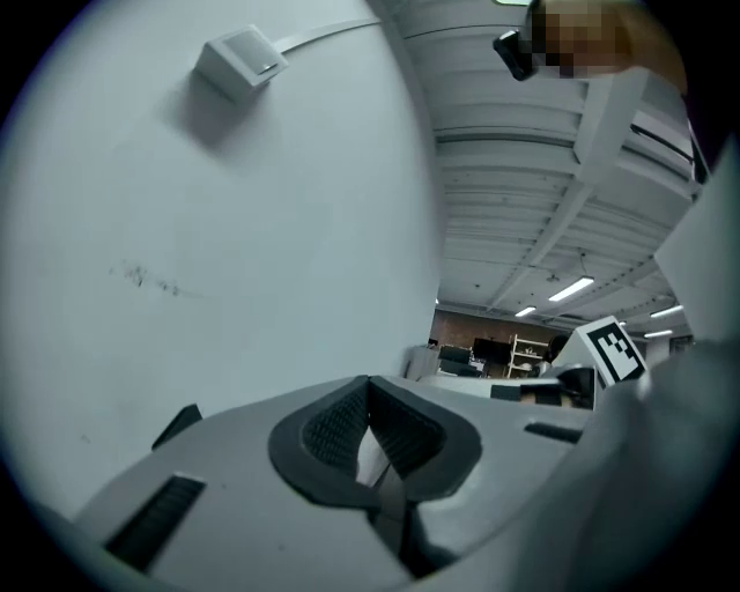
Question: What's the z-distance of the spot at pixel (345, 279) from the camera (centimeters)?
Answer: ~39.4 centimeters.

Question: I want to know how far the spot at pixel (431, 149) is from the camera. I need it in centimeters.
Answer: ~104.8 centimeters.

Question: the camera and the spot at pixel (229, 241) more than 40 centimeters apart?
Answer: Nope.

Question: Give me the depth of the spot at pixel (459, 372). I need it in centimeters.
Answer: ~315.4 centimeters.

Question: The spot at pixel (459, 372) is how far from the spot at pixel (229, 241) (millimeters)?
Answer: ~3938 millimeters.

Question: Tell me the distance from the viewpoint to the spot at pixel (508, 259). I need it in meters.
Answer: ~2.642 meters.

